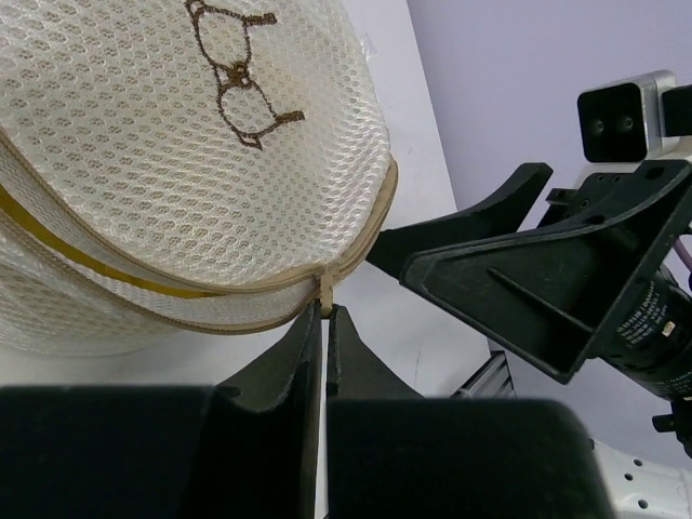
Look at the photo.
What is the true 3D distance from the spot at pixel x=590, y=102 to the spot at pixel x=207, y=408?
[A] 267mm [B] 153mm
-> [A]
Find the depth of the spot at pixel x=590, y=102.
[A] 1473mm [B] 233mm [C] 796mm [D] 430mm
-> [B]
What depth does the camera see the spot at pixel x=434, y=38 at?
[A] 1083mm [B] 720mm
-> [B]
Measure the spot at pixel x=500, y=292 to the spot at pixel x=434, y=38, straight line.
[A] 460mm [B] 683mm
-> [B]
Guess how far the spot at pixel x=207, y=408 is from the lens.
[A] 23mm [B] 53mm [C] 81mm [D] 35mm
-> [D]
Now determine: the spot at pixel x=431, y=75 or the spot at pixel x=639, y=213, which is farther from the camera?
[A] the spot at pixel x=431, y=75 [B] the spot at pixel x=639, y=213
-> [A]
